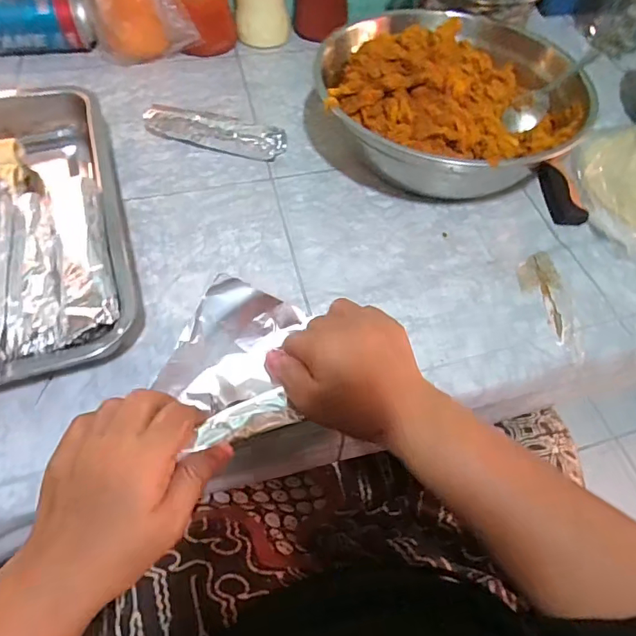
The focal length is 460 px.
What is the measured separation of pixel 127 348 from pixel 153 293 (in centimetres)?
6.0

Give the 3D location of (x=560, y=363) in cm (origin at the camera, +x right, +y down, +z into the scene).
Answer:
(20.6, 3.9, 37.4)

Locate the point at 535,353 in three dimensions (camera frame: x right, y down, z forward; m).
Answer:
(0.186, 0.030, 0.378)

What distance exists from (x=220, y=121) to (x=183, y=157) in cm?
5.7

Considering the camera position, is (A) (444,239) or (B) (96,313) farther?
(A) (444,239)

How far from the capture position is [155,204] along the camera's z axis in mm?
480

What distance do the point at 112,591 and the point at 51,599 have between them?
28mm

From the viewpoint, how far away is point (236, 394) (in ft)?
1.170

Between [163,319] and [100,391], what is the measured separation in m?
0.076

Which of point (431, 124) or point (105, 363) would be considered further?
point (431, 124)

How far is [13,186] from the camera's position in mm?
458

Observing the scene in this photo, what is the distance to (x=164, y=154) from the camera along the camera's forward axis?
52.3 cm

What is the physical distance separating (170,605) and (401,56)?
55.9 cm

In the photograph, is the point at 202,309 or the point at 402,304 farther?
the point at 402,304

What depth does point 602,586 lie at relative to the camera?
244mm

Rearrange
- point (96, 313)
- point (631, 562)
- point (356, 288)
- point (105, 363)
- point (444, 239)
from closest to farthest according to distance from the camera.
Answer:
point (631, 562) → point (96, 313) → point (105, 363) → point (356, 288) → point (444, 239)

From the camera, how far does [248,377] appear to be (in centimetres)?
36.0

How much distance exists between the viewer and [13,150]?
0.470m

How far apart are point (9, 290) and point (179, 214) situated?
6.72 inches

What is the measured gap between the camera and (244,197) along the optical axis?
0.487 meters

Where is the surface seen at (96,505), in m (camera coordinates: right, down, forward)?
(-0.121, 0.103, 0.259)

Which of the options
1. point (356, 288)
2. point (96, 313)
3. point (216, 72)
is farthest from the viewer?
point (216, 72)

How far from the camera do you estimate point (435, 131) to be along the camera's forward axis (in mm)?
430
